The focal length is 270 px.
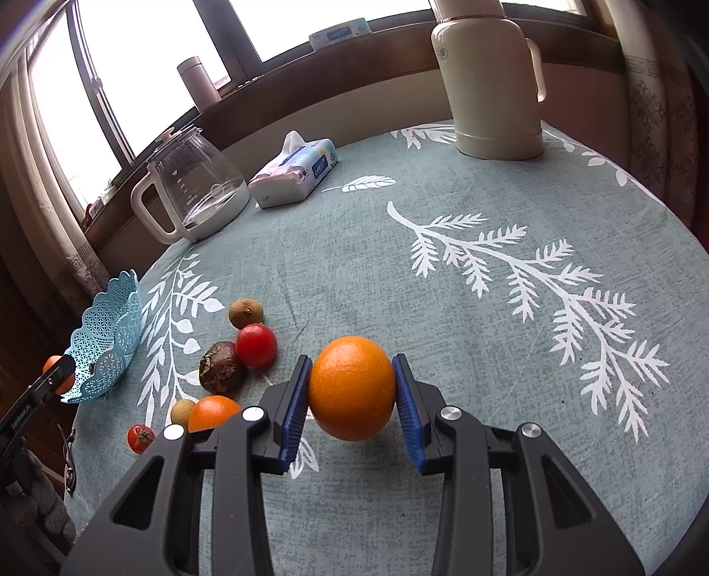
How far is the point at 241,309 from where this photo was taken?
20.0 centimetres

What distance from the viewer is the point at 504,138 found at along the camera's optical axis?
0.805 feet

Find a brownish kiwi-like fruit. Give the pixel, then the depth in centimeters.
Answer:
[245,312], 19.9 centimeters

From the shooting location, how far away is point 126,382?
229 millimetres

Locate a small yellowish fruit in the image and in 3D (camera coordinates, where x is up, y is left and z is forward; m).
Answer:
(182, 410), at (-0.082, 0.118, 0.150)

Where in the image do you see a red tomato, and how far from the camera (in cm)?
(256, 344), 17.1 cm

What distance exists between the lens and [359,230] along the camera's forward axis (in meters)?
0.246

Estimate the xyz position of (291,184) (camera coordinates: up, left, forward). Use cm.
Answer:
(14.5, 8.2, 34.0)

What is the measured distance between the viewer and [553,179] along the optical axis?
20.3 centimetres

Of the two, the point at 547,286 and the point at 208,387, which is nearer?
the point at 547,286

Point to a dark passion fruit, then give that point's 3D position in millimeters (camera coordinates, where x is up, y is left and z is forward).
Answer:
(222,367), at (-51, 89, 167)

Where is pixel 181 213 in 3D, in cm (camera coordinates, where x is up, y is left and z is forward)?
(14.2, 30.4, 40.3)

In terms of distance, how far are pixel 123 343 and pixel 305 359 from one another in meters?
0.257

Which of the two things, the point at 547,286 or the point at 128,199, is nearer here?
the point at 547,286

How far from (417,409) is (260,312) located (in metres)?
0.158

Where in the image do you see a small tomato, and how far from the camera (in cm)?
[140,439], 14.3 cm

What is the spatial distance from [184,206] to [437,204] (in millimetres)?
417

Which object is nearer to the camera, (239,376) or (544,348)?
(544,348)

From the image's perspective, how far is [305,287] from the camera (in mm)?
221

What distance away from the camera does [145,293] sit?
36.0 centimetres

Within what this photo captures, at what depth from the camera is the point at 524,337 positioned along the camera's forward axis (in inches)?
4.93

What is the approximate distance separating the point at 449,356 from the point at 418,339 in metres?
0.022
